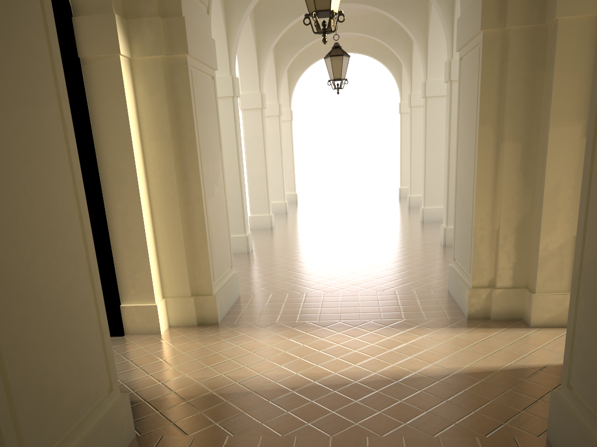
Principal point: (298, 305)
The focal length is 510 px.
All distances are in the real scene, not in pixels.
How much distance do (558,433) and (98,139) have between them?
6.02 metres

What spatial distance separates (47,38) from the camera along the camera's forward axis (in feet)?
11.5

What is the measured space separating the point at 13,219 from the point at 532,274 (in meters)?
5.88

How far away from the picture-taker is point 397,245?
1224cm

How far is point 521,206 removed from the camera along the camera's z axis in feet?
21.2

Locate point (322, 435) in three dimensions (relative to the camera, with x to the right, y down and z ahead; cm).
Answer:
(21, 112, 439)

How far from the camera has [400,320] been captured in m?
7.08

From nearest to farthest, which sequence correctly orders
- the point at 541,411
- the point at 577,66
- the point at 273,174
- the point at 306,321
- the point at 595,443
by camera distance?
1. the point at 595,443
2. the point at 541,411
3. the point at 577,66
4. the point at 306,321
5. the point at 273,174

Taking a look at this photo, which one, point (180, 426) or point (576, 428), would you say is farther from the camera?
point (180, 426)

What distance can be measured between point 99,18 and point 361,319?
16.3 feet

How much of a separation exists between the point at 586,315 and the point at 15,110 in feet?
12.9

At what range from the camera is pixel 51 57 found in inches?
139

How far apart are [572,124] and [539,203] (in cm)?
94

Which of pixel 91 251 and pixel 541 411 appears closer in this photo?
pixel 91 251

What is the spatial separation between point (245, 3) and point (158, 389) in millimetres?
9130

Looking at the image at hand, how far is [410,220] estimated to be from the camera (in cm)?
1612

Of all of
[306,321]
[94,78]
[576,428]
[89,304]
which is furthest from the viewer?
[306,321]

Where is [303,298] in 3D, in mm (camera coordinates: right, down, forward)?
(81, -98, 8390)

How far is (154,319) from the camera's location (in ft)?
23.1

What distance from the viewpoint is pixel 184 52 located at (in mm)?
6379

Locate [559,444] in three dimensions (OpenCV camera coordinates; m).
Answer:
(1.99, 1.07, 3.89)

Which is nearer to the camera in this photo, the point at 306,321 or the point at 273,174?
the point at 306,321

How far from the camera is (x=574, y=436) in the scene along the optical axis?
363 centimetres
